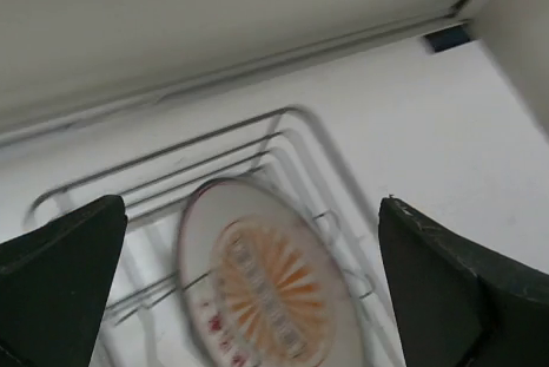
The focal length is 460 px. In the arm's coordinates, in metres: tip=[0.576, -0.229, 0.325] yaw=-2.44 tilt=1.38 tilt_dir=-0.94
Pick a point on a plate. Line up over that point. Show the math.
Plate: at (270, 307)
Spot straight below the gripper: (138, 326)
Error right in the picture ≈ 0.086 m
Error up in the picture ≈ 0.007 m
Picture right, in the arm's axes = (cos(yaw), sin(yaw)) = (cos(-2.44), sin(-2.44)) = (-0.764, -0.645)
Picture up, in the arm's axes = (-sin(yaw), cos(yaw)) = (0.645, -0.764)
Move = error right * picture right + error up * picture up = 0.086 * (-0.764, -0.645) + 0.007 * (0.645, -0.764) = (-0.061, -0.061) m
Target = tip + move = (0.576, -0.229) + (-0.061, -0.061) = (0.515, -0.290) m
Distance to move = sqrt((-0.061)^2 + (-0.061)^2) = 0.086 m
Lined up already (within 0.02 m)? 0.086 >= 0.02, so no
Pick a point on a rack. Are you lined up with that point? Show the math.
Rack: at (283, 148)
Spot straight below the gripper: (138, 326)
Error right in the picture ≈ 0.134 m
Error up in the picture ≈ 0.199 m
Picture right, in the arm's axes = (cos(yaw), sin(yaw)) = (cos(-2.44), sin(-2.44)) = (-0.764, -0.645)
Picture up, in the arm's axes = (-sin(yaw), cos(yaw)) = (0.645, -0.764)
Move = error right * picture right + error up * picture up = 0.134 * (-0.764, -0.645) + 0.199 * (0.645, -0.764) = (0.026, -0.238) m
Target = tip + move = (0.576, -0.229) + (0.026, -0.238) = (0.602, -0.467) m
Distance to move = sqrt(0.026^2 + (-0.238)^2) = 0.239 m
Lined up (within 0.02 m)? 0.239 >= 0.02, so no
